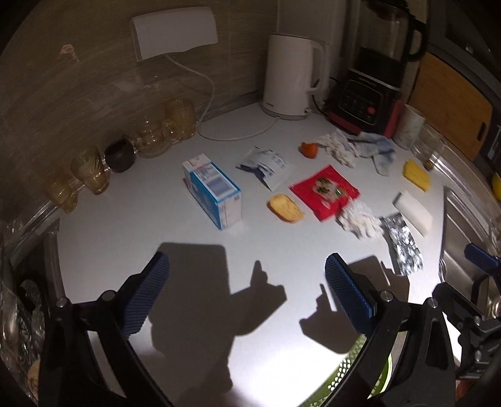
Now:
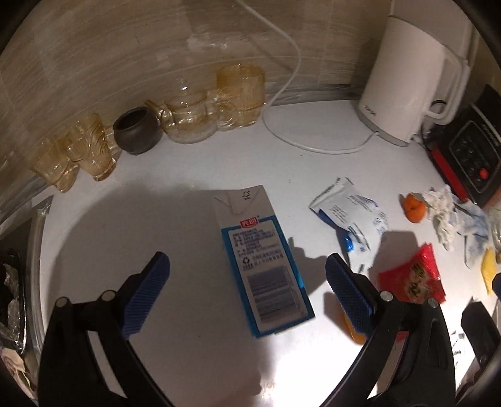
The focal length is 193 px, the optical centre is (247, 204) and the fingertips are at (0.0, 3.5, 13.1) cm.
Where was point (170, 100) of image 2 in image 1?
[139, 130]
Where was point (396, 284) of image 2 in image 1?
[306, 189]
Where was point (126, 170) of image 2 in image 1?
[116, 184]
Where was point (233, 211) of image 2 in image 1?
[193, 165]
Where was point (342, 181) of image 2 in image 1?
[254, 149]
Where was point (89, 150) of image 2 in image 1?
[91, 171]
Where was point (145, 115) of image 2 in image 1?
[124, 145]
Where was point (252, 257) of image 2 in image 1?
[206, 177]
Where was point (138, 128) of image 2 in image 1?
[121, 153]
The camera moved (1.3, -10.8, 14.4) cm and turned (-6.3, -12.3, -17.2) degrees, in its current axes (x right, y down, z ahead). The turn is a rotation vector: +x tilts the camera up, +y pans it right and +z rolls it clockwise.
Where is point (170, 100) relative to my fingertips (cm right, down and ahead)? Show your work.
In image 1: (139, 130)
Lens distortion: too large to triangulate
Depth by eye ≈ 23.3 cm
Right of the camera ≈ -11.0 cm
Down from the camera ≈ -15.0 cm
Offset = (right, down, depth) - fingertips = (-11.0, -15.0, 23.3) - (0.0, 3.5, 13.1) = (-11.0, -18.5, 10.2) cm
Is that point where the fingertips would close? no
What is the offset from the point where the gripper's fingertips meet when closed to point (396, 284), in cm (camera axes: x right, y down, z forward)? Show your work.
In image 1: (306, 189)
Lens distortion: too large to triangulate
Depth by eye ≈ 15.4 cm
Right of the camera ≈ 16.7 cm
Down from the camera ≈ 9.1 cm
Offset = (right, down, depth) - fingertips = (16.7, 9.1, 15.4) - (0.0, 3.5, 13.1) = (16.7, 5.6, 2.3) cm
Is that point where the fingertips would close? no
